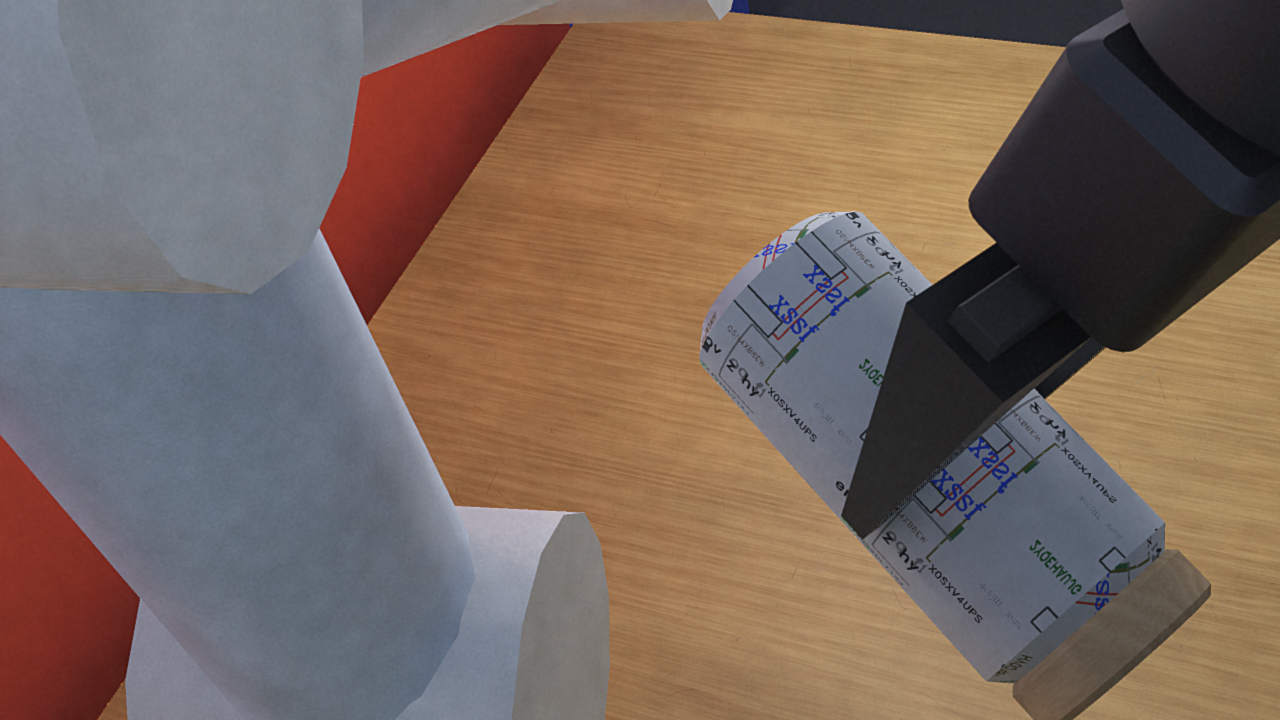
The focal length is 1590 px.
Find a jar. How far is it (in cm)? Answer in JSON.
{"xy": [989, 524], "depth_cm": 38.3}
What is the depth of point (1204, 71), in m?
0.26
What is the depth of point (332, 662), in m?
0.40
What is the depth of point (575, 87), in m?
0.97
